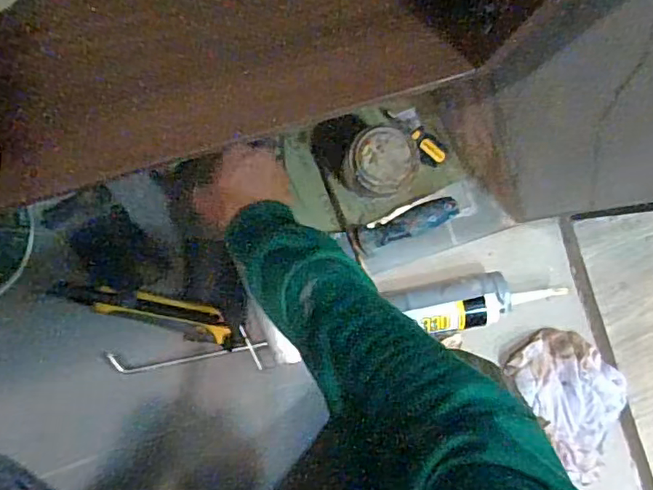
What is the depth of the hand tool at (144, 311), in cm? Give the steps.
Edge pixels: (51, 287), (242, 339)
Actual size across the line of sight ≈ 21.2 cm
Apparent size = √((242 − 51)² + (339 − 287)²) = 198 px
Focal length ≈ 550 px
Distance = focal length × actual size / apparent size = 550 × 21.2 / 198 = 58.9 cm
